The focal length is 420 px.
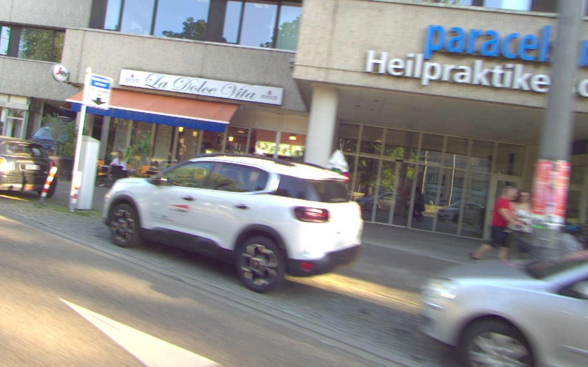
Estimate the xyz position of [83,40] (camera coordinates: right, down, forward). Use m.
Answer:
(-7.88, -5.15, 15.58)

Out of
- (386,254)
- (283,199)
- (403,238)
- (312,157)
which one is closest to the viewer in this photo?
(283,199)

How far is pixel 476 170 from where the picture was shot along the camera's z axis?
1879cm

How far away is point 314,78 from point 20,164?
7.25 m

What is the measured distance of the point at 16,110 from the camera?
23734mm

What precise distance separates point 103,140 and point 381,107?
36.7 ft

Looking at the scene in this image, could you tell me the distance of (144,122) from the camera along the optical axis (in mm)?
14267

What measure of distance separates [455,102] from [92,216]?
8.75 metres

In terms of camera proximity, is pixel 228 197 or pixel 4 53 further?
pixel 4 53

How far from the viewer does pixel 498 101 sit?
371 inches

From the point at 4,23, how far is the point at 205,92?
55.6 feet

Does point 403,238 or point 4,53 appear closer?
point 403,238

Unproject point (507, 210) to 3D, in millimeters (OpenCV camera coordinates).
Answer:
(4318, 522, 8670)

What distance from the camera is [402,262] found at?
847 cm

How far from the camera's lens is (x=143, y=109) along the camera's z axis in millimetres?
14466

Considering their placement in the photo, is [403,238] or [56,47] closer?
[403,238]

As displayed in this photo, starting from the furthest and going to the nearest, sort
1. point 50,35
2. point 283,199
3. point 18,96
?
point 50,35 > point 18,96 > point 283,199

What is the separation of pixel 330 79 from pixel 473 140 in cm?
785

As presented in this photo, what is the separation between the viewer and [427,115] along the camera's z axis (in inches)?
469

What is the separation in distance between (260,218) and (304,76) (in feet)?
17.5

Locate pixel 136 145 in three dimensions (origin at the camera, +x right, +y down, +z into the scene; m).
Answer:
(-6.30, -1.45, 16.77)

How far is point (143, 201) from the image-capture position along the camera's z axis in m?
6.60

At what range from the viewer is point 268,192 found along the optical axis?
5.54 metres
